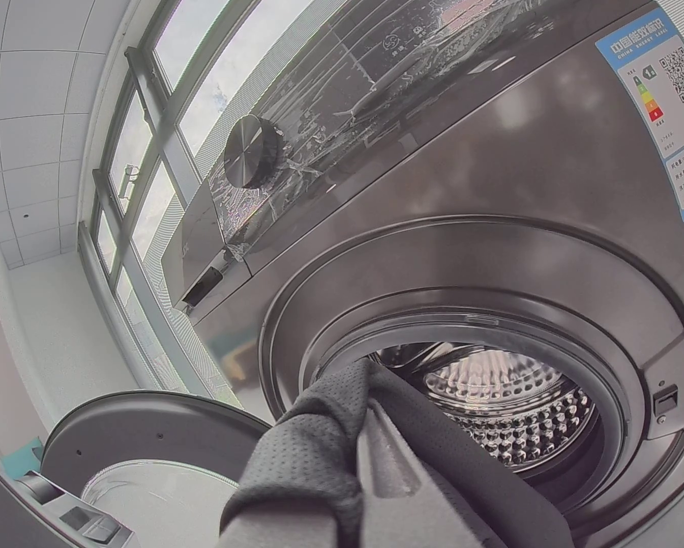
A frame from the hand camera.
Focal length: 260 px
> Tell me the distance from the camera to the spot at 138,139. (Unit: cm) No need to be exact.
158 cm.
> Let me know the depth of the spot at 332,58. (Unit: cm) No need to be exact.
15 cm.
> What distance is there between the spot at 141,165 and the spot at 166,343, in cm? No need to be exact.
154 cm.
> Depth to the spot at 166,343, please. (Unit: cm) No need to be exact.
210 cm.
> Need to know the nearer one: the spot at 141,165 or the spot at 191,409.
The spot at 191,409.
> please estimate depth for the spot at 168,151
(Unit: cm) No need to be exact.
133 cm.
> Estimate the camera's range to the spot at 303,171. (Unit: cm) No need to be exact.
18 cm.
